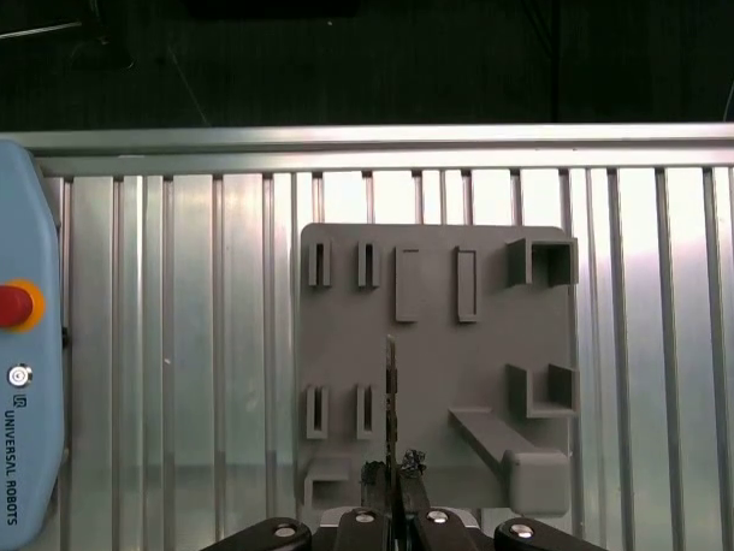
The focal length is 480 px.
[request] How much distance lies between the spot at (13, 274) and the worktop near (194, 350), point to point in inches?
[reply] 5.3 inches
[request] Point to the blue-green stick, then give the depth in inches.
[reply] no blue-green stick in view
